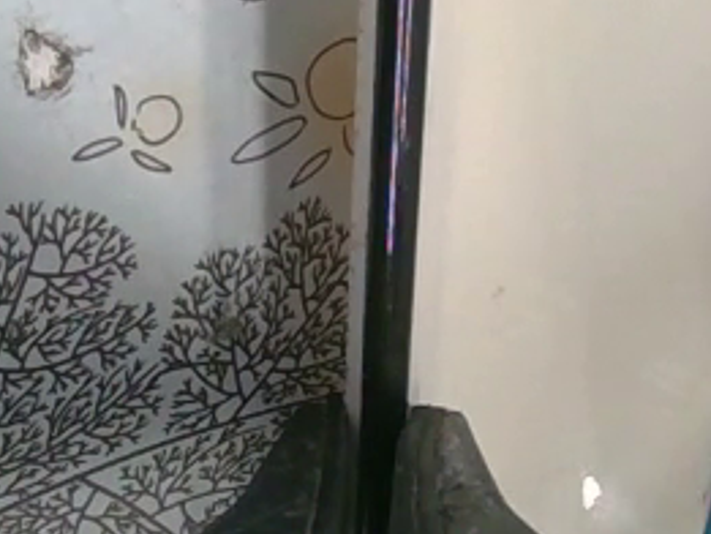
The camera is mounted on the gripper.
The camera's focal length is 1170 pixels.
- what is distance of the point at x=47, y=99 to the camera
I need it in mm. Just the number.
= 116
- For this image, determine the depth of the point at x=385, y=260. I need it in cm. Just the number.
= 13.9
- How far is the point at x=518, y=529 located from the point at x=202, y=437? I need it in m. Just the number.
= 0.056
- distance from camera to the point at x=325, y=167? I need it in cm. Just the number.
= 14.0
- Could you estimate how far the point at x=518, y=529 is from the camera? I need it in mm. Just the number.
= 97
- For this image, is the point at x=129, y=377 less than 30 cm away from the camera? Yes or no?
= Yes.
